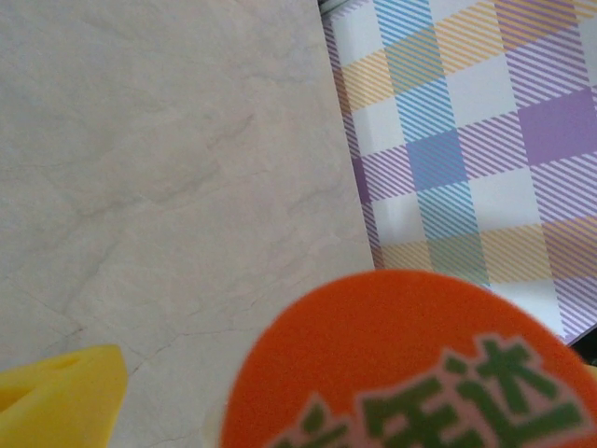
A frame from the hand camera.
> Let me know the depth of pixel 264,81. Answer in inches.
18.7 inches.
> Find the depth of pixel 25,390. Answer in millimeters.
68 millimeters.
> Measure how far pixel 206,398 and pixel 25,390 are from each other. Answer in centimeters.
28.8 centimeters.
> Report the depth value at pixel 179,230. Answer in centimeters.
33.5 centimeters.
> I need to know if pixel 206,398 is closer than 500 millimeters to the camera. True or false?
True.
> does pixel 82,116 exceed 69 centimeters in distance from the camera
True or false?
False.
